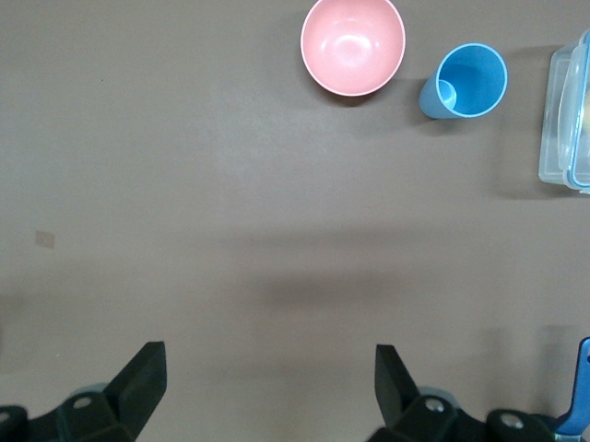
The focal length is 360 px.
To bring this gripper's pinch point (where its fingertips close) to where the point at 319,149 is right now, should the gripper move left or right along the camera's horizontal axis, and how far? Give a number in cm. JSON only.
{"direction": "right", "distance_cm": 4.4}

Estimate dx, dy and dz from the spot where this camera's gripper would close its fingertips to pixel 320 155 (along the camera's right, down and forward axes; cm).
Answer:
(4.5, -16.0, 36.8)

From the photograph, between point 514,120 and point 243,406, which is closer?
point 514,120

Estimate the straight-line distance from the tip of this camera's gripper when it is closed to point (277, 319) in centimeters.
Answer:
41.6

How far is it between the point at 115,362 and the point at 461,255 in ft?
1.912

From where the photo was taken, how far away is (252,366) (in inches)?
22.87

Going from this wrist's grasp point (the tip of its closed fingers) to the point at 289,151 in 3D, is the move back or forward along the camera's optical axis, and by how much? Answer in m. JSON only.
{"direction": "forward", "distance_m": 0.367}

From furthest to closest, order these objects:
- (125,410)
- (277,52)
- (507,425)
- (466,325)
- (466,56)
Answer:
(466,325), (277,52), (466,56), (125,410), (507,425)

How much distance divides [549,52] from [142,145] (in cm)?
60.9

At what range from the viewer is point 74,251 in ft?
1.822

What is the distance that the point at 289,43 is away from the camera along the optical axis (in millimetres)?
509

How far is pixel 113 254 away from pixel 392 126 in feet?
1.540

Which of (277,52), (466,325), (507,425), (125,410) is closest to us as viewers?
(507,425)

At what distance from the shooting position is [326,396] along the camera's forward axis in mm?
588

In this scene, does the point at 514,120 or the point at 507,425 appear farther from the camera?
the point at 514,120

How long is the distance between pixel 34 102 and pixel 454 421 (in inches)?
25.60

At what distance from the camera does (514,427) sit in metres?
0.092

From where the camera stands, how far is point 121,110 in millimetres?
524

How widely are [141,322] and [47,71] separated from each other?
1.325 feet

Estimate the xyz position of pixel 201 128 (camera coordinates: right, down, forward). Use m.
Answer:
(-0.142, -0.139, 0.527)

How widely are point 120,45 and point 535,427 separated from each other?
2.003 feet

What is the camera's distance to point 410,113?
0.522 metres

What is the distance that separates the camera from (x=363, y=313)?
566 millimetres

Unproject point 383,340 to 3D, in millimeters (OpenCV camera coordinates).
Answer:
(139, 190, 572)

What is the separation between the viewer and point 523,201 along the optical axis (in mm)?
539

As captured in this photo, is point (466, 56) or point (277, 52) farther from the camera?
point (277, 52)

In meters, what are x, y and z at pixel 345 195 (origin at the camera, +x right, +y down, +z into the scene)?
(0.072, -0.040, 0.540)
